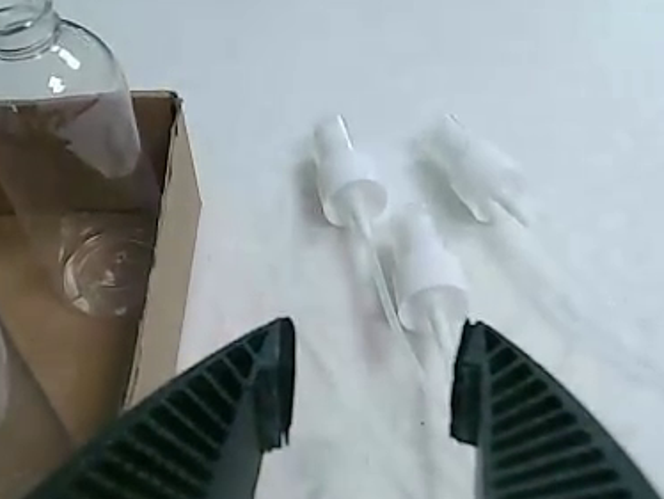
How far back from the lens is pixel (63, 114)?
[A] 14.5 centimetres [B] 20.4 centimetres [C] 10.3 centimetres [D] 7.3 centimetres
B
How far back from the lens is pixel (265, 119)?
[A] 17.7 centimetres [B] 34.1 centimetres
B
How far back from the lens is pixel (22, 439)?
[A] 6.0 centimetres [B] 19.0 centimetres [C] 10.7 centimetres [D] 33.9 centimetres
B
